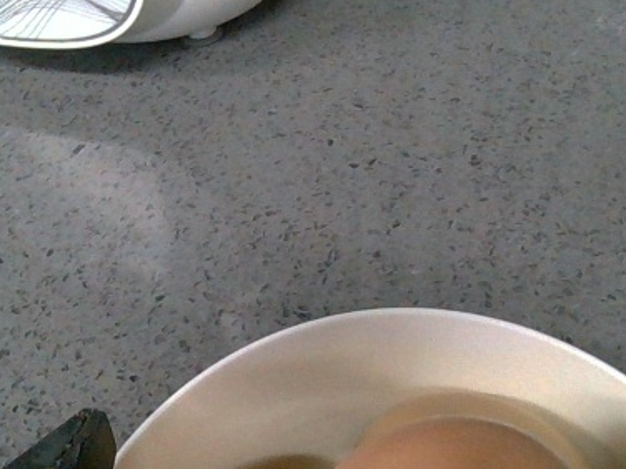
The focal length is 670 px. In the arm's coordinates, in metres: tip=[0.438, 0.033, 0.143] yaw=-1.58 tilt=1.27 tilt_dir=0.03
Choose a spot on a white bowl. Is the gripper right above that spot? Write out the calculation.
White bowl: pixel (293, 399)
Spot straight below the gripper: (375, 465)
Gap right in the picture ≈ -0.015 m
Gap up in the picture ≈ 0.021 m
Picture right, in the arm's axes = (cos(yaw), sin(yaw)) = (cos(-1.58), sin(-1.58)) = (-0.009, -1.000)
Picture up, in the arm's axes = (-sin(yaw), cos(yaw)) = (1.000, -0.009)
Move = gap right × picture right + gap up × picture up = -0.015 × (-0.009, -1.000) + 0.021 × (1.000, -0.009) = (0.021, 0.015) m
Target = tip + move = (0.438, 0.033) + (0.021, 0.015) = (0.459, 0.048) m
Distance to move = √(0.021² + 0.015²) = 0.026 m
Lined up (within 0.02 m)? 0.026 ≥ 0.02, so no
